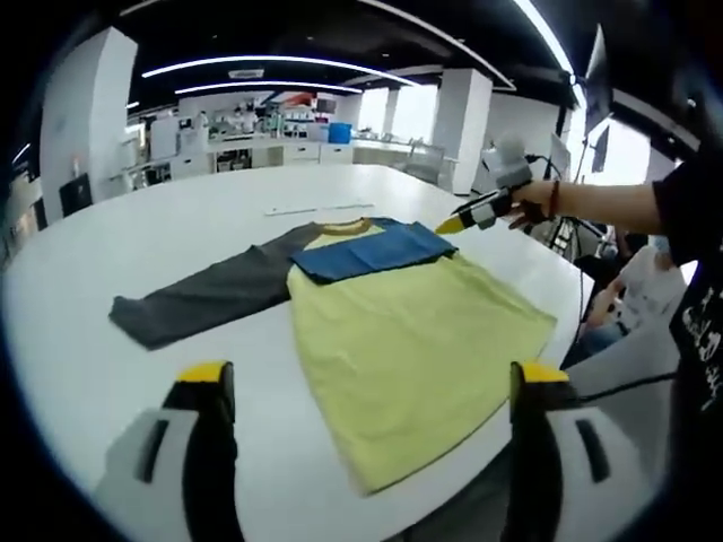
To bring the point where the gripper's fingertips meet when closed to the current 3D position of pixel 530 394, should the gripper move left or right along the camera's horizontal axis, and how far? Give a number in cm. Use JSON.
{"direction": "right", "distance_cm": 6.5}

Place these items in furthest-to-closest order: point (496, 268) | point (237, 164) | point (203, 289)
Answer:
point (237, 164) → point (496, 268) → point (203, 289)

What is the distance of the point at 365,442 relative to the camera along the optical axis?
0.156m

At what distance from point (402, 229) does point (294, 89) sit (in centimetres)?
677.5

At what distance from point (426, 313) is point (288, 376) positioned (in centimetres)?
18.7

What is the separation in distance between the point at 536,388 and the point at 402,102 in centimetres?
656.4

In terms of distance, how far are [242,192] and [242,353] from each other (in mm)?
587

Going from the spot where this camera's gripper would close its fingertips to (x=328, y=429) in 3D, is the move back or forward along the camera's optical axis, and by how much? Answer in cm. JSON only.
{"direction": "forward", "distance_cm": 3.7}

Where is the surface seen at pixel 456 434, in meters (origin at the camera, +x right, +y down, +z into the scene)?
(0.077, 0.150, 0.165)

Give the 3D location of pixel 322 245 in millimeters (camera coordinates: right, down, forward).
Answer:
(-83, -37, 406)

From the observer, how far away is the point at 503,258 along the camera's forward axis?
0.487 metres

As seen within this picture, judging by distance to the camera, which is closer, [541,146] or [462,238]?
[462,238]

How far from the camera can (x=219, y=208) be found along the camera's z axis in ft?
1.689

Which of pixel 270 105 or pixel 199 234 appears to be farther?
pixel 270 105

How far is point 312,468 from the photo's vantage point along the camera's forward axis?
5.10 inches

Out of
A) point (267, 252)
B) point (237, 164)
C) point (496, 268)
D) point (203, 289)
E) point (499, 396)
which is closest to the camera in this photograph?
point (499, 396)

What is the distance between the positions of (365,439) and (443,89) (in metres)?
5.033

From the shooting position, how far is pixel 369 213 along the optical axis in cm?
58.0

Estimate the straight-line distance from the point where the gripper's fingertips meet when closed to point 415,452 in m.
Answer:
0.113

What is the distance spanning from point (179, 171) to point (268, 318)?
2332 millimetres

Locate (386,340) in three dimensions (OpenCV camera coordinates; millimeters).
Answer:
(18, 82, 256)

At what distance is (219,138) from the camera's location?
3.948m

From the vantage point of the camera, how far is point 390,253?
0.411 metres

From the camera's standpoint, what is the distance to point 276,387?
18.6cm

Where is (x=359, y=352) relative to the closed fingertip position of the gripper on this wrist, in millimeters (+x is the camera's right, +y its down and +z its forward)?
(-9, 38, 111)

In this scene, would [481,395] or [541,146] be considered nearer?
[481,395]

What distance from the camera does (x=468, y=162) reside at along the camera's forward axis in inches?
155.50
